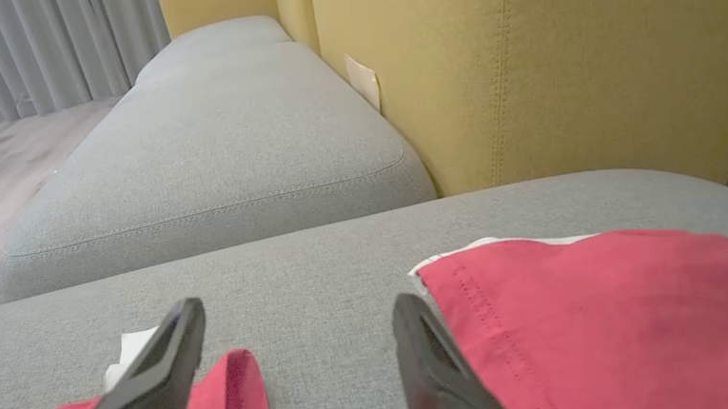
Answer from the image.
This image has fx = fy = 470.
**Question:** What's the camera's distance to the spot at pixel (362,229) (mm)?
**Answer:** 367 millimeters

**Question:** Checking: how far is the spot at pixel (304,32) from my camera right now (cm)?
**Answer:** 158.1 centimeters

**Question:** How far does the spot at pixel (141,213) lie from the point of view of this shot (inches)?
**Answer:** 20.4 inches

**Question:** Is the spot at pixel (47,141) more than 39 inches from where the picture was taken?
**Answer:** yes

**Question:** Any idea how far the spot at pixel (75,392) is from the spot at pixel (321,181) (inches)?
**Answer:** 14.6 inches

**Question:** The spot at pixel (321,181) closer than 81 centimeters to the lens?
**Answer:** yes

